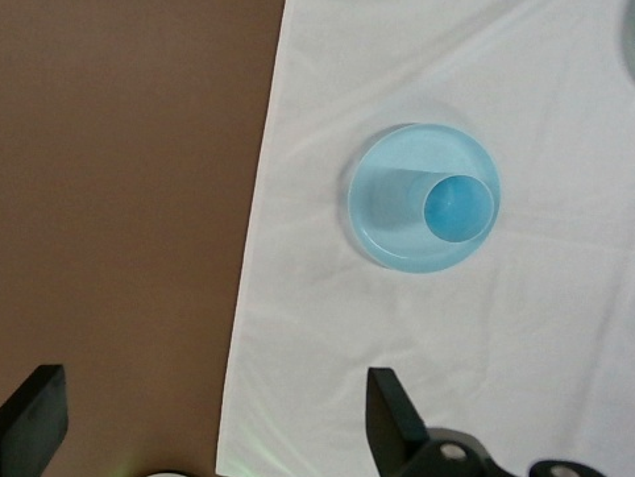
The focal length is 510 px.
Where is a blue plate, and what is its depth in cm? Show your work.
Position in the image: (420, 145)
Opposite edges: (424, 124), (424, 272)
Size in the image = 272 − 124 = 148 px
True size ≈ 18.4 cm
Depth = focal length × true size ÷ size in the image = 510 × 18.4 ÷ 148 = 63.4 cm
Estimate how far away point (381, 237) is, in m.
0.64
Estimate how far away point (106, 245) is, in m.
0.65
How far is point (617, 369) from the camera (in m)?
0.67
